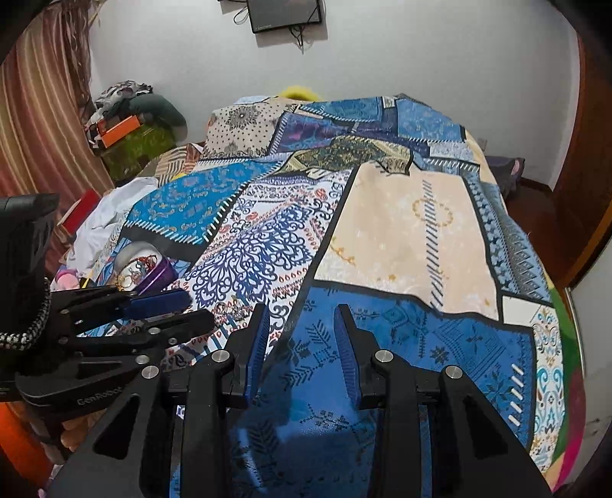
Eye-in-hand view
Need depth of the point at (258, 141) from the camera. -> roughly 561 mm
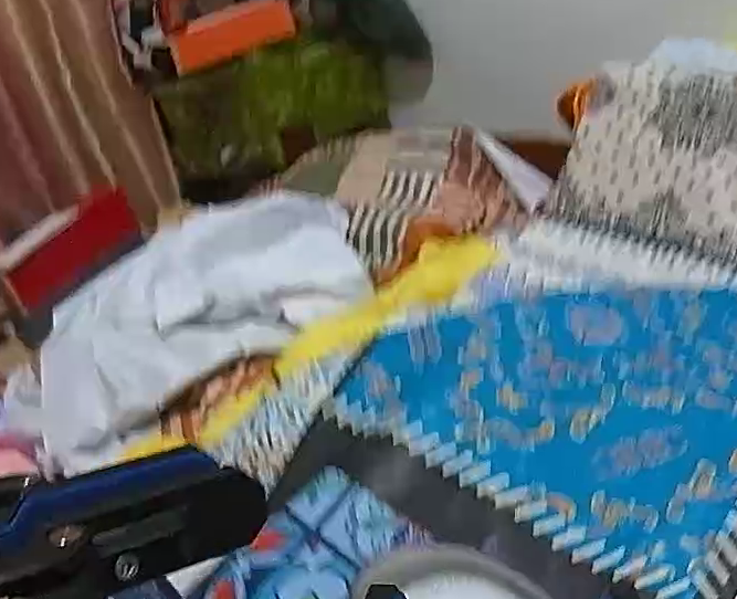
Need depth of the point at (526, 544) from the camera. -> roughly 257 mm
